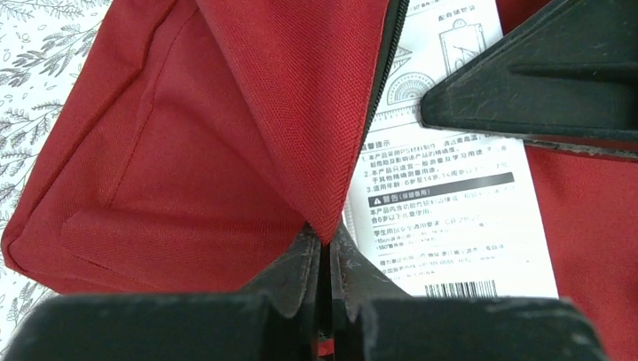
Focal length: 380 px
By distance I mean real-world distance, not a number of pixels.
How far apart, point to point, are the spot at [437, 360] and the spot at [580, 133]? About 123 mm
How far apart, point to point, are the spot at [35, 144] and the spot at [286, 56]? About 295 mm
How far apart, point to point, are the spot at [24, 24] and the spot at [324, 27]? About 340 mm
Less than 70 mm from the camera: is that where the spot at [437, 360] is? Yes
